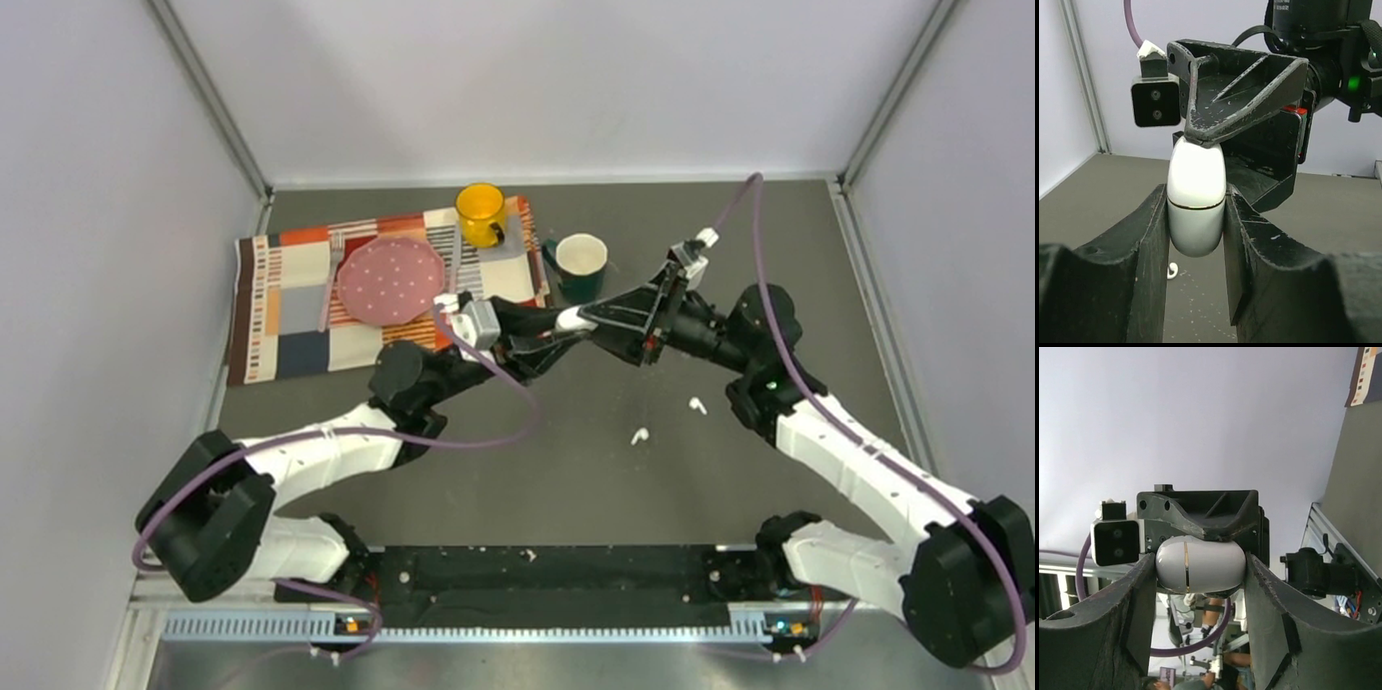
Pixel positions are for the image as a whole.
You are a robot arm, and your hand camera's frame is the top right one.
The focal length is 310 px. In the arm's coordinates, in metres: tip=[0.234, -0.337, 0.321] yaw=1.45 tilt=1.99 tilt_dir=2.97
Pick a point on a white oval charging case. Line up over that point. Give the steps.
White oval charging case: pixel (1195, 199)
Spot straight below the gripper: (1196, 192)
Error right in the picture ≈ 0.003 m
Error up in the picture ≈ -0.033 m
Picture right, in the arm's axes = (cos(yaw), sin(yaw)) = (cos(1.45), sin(1.45)) = (0.121, 0.993)
Picture up, in the arm's axes = (-sin(yaw), cos(yaw)) = (-0.993, 0.121)
Move = error right × picture right + error up × picture up = 0.003 × (0.121, 0.993) + (-0.033) × (-0.993, 0.121) = (0.033, -0.001) m
Target = tip + move = (0.234, -0.337) + (0.033, -0.001) = (0.267, -0.338) m
Distance to move = √(0.033² + (-0.001)²) = 0.033 m
Already lined up (within 0.02 m)? 0.033 ≥ 0.02, so no
